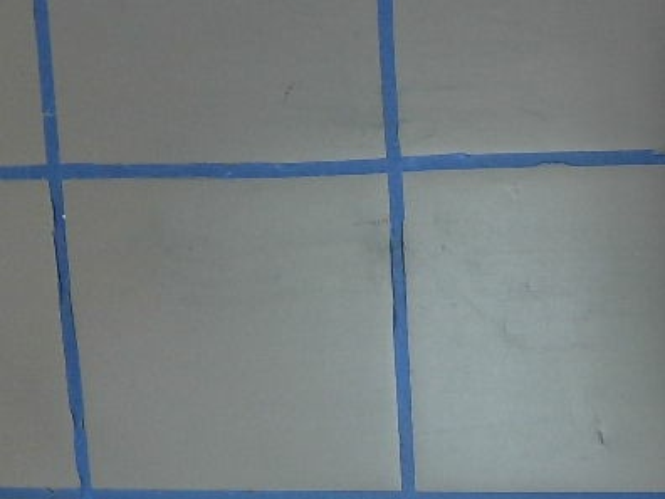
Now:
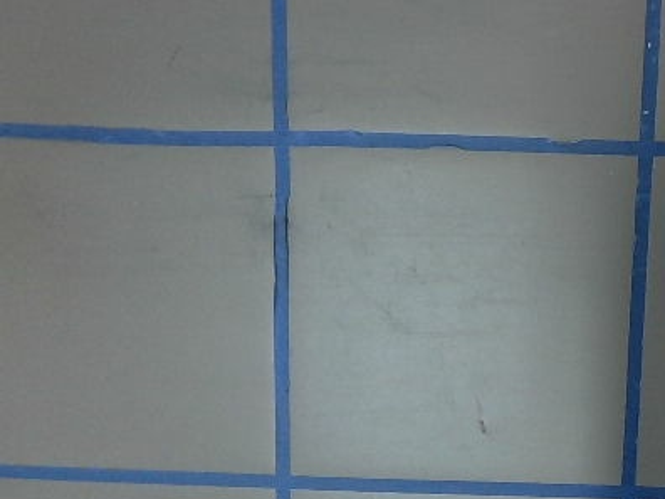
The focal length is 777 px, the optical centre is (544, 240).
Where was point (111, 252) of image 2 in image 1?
[237, 283]
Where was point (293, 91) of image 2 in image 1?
[403, 118]
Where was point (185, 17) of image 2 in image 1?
[298, 54]
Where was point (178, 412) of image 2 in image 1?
[306, 433]
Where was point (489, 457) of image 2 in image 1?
[608, 468]
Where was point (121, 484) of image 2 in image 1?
out of view
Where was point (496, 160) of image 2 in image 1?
[603, 174]
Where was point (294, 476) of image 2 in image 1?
[420, 492]
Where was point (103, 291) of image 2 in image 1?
[231, 320]
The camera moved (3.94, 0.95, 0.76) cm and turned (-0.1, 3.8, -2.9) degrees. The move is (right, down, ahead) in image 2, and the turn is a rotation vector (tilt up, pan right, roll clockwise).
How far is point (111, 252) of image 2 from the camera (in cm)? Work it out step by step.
Same point in image 1: (237, 283)
Lens distortion: small
Without the rotation = (237, 283) rotated by (0.1, -3.8, 2.9) degrees = (174, 266)
Disparity in x = 174 - 111 = 63 px
Pixels from centre = 174 - 544 = -370 px
Depth = (focal length * move right - pixels from centre * move ahead) / disparity = (777 * 3.94 - (-370) * 0.76) / 63 = (3061.38 - (-281.2)) / 63 = 3342.58 / 63 = 53.1 cm
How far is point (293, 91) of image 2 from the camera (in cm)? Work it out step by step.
Same point in image 1: (403, 118)
Lens distortion: small
Without the rotation = (403, 118) rotated by (0.1, -3.8, 2.9) degrees = (356, 106)
Disparity in x = 356 - 293 = 63 px
Pixels from centre = 356 - 544 = -188 px
Depth = (focal length * move right - pixels from centre * move ahead) / disparity = (777 * 3.94 - (-188) * 0.76) / 63 = (3061.38 - (-142.88)) / 63 = 3204.26 / 63 = 50.9 cm
